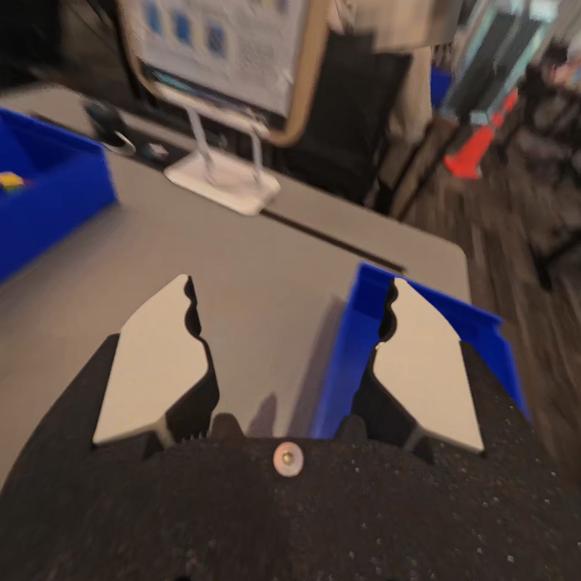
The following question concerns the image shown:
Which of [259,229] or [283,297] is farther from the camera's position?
[259,229]

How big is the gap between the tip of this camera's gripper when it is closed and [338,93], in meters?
1.157

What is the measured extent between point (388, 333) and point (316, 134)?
129.7cm

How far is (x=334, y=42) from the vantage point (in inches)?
34.00

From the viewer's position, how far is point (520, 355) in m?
1.387

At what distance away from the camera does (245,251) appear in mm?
467

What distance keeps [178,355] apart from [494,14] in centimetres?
128.0

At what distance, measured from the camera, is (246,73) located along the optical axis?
38.4 centimetres

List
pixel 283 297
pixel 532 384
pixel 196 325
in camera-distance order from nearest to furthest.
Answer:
1. pixel 196 325
2. pixel 283 297
3. pixel 532 384

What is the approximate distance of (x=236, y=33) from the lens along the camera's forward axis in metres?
0.358

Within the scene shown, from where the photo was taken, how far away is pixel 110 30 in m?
3.296

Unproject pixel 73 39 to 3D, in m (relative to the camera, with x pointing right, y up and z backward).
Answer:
(-2.614, 3.022, -2.938)

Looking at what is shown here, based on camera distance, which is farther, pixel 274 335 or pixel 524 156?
pixel 524 156

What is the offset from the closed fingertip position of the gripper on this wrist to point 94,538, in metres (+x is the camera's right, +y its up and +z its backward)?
(-0.031, -0.049, 0.104)

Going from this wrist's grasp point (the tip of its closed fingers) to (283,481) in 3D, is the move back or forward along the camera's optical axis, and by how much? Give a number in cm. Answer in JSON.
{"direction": "back", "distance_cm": 9.8}

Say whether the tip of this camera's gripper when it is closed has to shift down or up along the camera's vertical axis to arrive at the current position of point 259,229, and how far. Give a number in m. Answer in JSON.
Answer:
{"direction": "up", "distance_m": 0.118}

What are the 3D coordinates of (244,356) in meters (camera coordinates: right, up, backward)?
(-0.066, -0.095, -0.348)

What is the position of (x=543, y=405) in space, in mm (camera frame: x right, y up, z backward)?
(1278, -579, -1229)

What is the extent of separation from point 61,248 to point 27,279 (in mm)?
68

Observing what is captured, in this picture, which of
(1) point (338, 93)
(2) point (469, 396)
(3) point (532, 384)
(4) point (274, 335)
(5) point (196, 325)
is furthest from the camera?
(3) point (532, 384)

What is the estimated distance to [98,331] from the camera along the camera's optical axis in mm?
333

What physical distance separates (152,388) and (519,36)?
1.344 metres

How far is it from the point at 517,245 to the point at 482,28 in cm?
189.5

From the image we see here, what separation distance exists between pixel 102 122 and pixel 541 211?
3639mm

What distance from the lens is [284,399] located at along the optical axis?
0.325m

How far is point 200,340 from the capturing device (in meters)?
0.082

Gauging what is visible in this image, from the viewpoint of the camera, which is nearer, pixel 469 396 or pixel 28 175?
pixel 469 396
